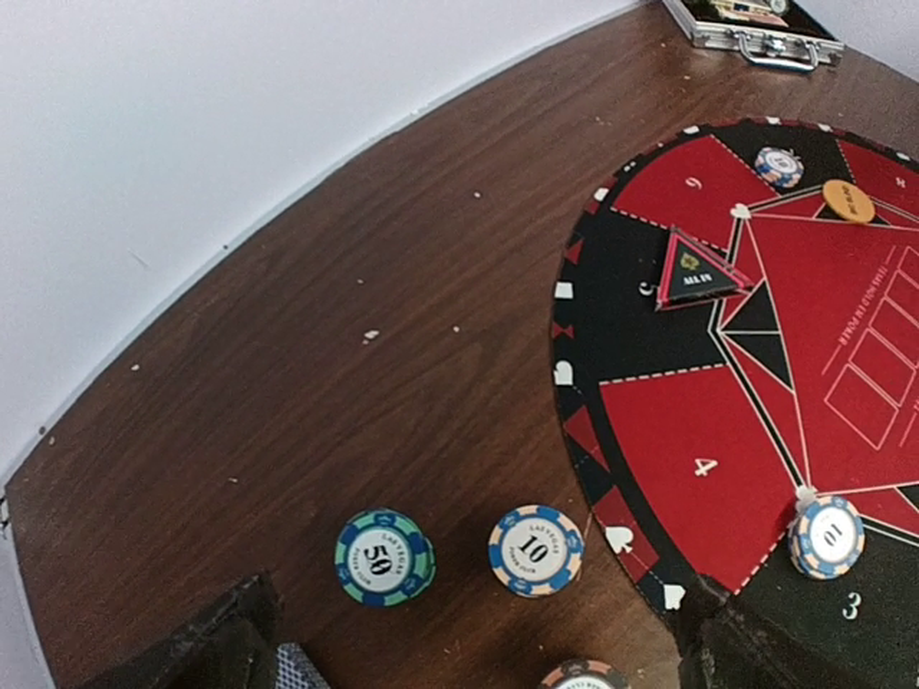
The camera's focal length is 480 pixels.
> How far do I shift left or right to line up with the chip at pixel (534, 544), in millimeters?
25 mm right
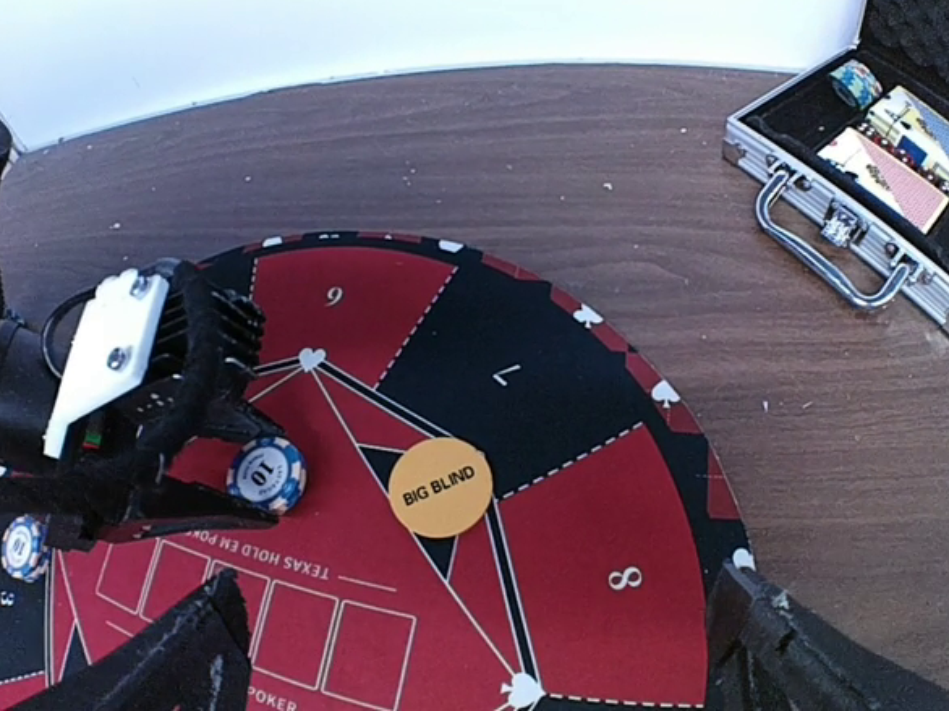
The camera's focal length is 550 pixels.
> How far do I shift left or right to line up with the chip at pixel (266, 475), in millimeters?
99 mm left
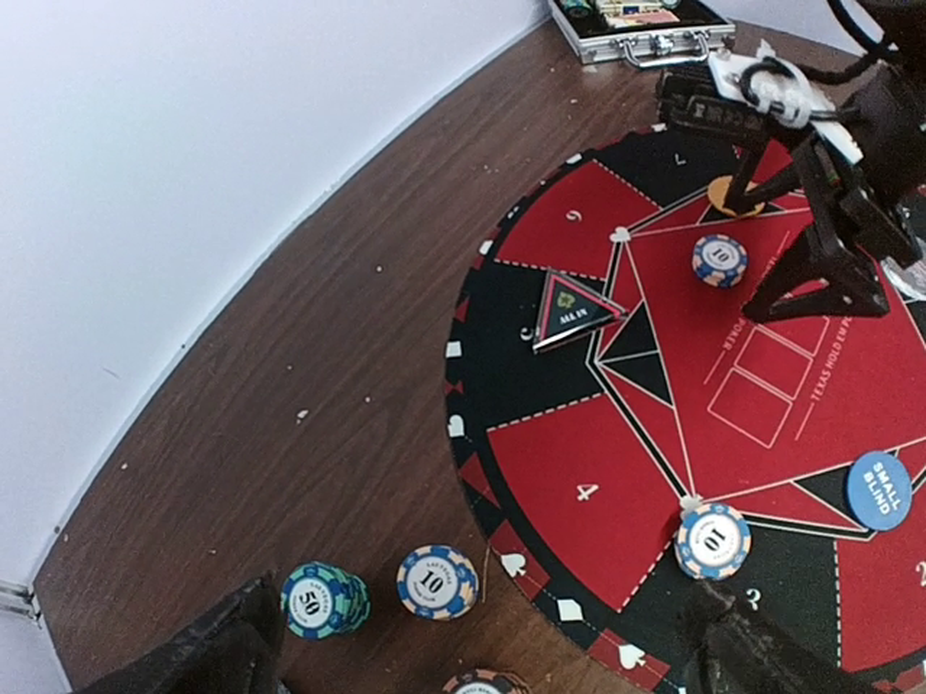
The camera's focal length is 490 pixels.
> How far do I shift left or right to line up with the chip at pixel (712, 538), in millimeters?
121 mm right
